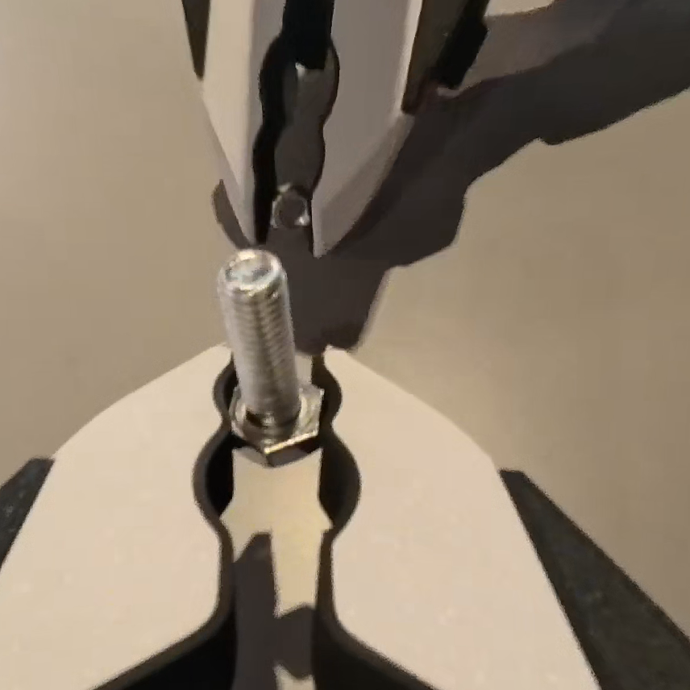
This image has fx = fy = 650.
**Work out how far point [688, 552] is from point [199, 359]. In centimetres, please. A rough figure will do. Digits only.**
15

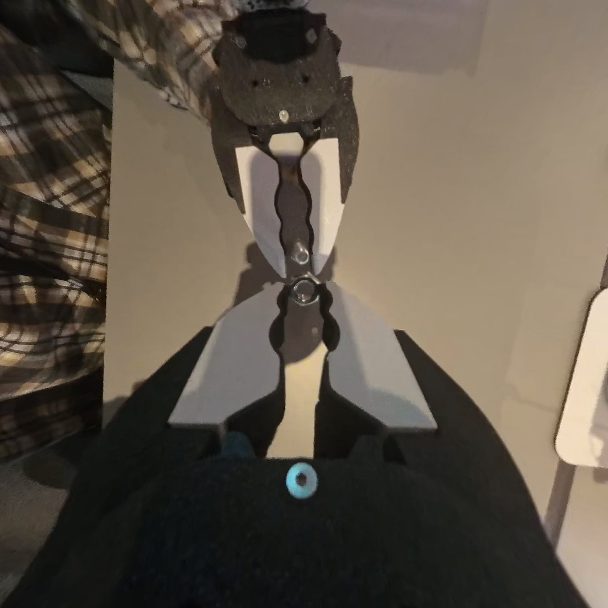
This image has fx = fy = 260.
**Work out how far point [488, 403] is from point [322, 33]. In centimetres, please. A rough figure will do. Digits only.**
39

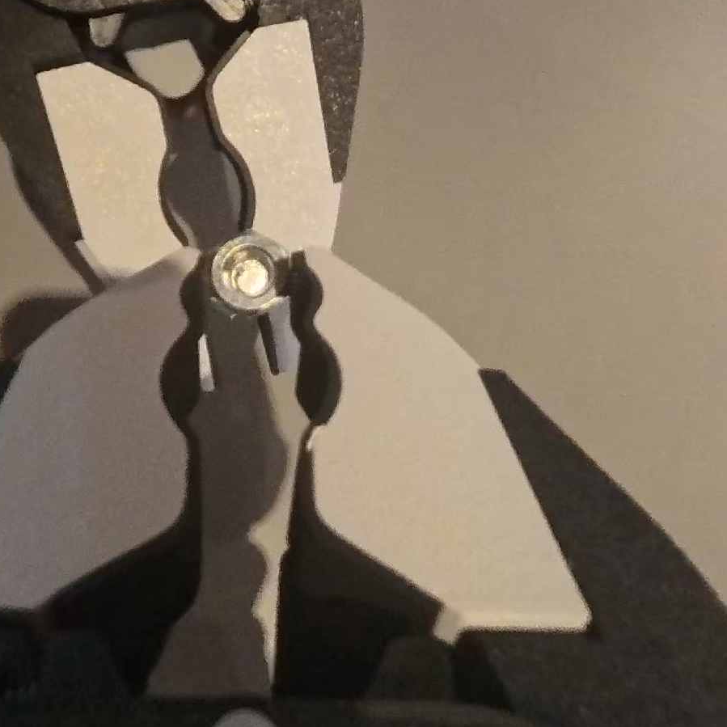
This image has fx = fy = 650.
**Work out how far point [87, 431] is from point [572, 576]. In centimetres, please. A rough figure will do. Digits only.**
6

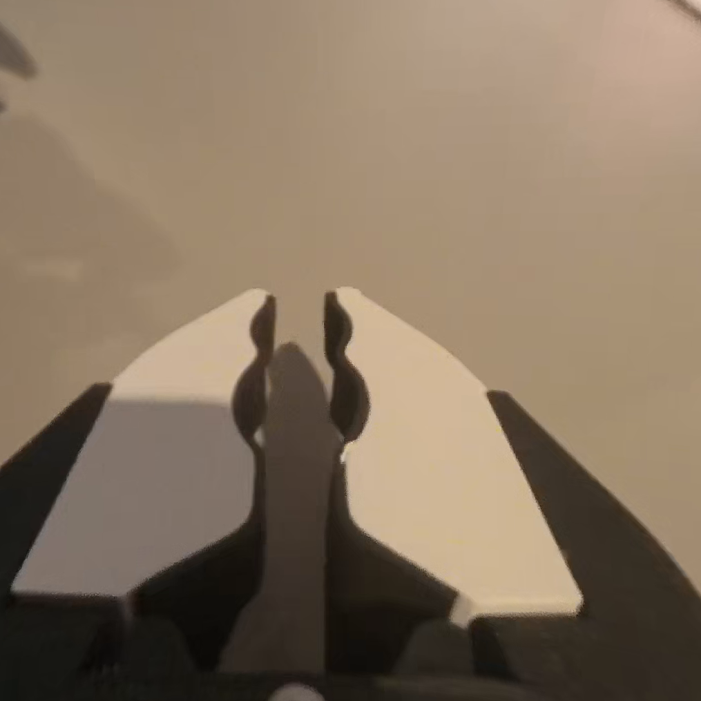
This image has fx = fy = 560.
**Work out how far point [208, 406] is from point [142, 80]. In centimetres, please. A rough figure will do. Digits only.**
20

